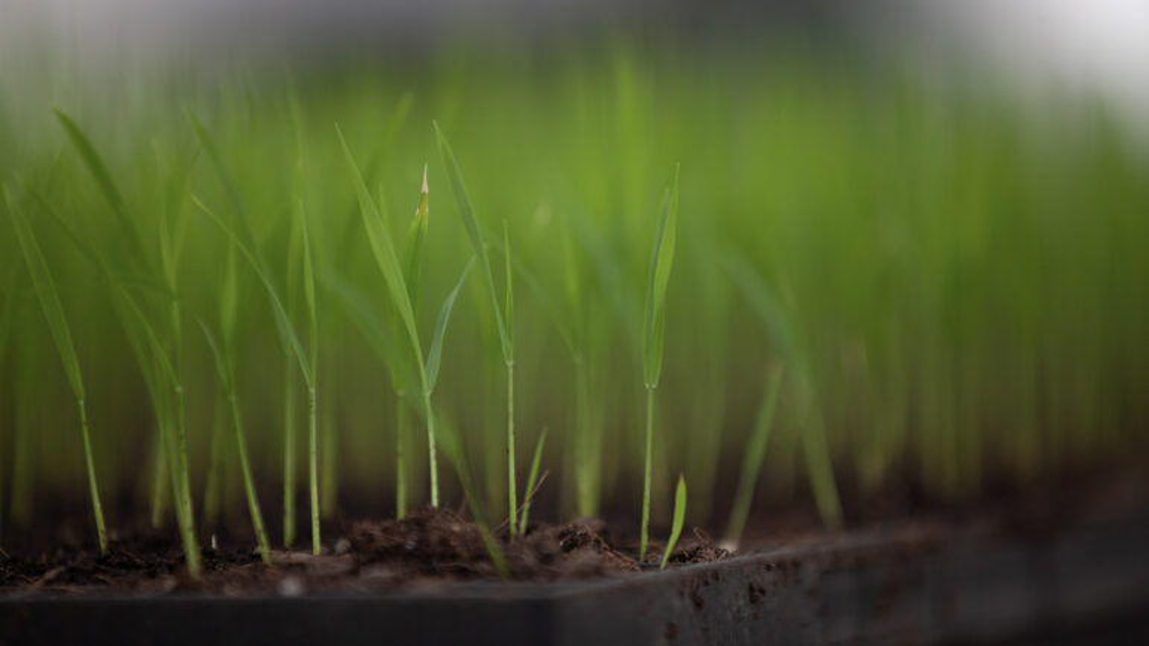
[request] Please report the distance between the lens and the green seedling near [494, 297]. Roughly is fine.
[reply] 38 centimeters
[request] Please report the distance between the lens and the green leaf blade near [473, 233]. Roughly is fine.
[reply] 39 centimeters
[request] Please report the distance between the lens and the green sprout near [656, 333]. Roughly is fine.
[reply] 39 centimeters
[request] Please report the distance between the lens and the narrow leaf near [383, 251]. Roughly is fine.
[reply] 37 centimeters
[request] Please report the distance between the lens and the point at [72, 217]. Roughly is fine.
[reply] 47 centimeters
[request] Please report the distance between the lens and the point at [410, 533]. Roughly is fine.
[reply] 37 centimeters
